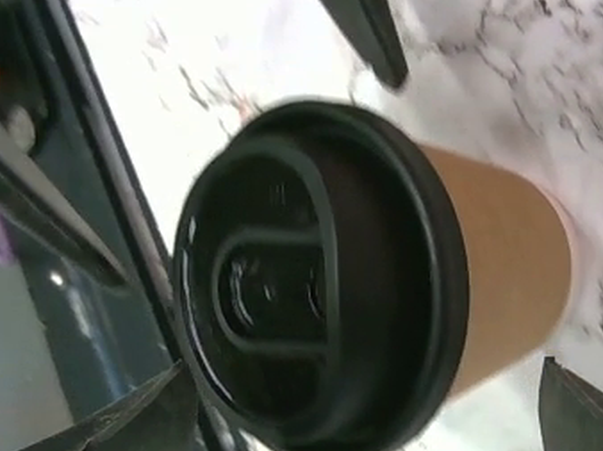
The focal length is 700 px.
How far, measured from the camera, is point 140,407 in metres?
0.12

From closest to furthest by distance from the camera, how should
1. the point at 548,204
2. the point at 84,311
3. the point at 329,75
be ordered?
the point at 548,204 < the point at 329,75 < the point at 84,311

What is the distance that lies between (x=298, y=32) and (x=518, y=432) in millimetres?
185

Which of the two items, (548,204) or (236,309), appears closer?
(236,309)

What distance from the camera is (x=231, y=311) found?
17.1cm

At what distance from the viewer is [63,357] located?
477 mm

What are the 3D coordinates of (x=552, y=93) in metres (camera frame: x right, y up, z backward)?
(0.079, 0.042, -0.218)

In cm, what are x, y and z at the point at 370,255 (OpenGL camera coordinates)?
(1.4, -0.6, -14.0)

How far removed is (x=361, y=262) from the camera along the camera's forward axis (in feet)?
0.46

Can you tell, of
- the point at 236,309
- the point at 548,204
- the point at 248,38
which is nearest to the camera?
the point at 236,309

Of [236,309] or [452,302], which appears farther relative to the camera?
[236,309]

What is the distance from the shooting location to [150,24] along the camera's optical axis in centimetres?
39.0

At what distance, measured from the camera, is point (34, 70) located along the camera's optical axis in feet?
1.58

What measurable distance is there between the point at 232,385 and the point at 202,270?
30 mm

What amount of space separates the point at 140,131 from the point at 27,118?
0.403 ft

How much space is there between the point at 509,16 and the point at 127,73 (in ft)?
0.79

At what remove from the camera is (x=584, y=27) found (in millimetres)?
211

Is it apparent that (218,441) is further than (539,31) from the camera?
Yes

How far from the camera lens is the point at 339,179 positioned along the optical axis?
0.481 ft

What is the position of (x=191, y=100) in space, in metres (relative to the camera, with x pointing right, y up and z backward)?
(-0.053, 0.061, -0.365)

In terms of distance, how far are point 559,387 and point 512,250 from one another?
0.05 m

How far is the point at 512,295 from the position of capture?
167 millimetres
